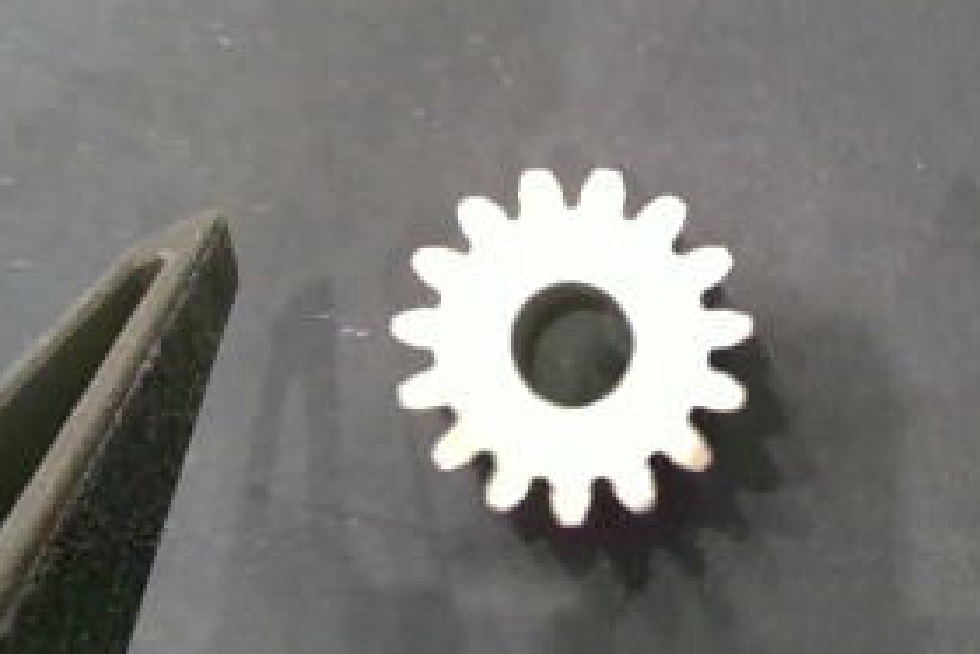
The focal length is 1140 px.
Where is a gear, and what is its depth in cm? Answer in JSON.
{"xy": [554, 257], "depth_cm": 13.6}
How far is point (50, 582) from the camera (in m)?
0.081
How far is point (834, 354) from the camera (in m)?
0.159
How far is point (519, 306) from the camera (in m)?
0.136
